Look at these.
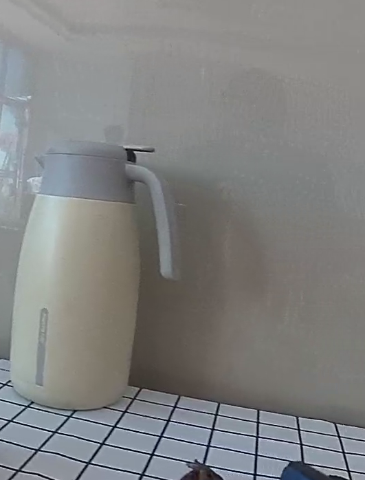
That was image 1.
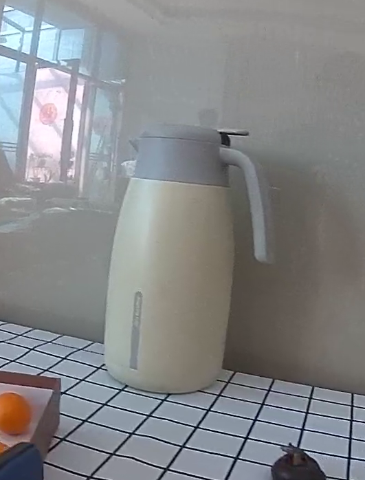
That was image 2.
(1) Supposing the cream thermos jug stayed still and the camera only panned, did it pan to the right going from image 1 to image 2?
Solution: No.
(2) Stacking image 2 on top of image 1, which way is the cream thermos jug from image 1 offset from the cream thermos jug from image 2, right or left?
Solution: Left.
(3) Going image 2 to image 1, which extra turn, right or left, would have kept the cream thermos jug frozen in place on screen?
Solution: Left.
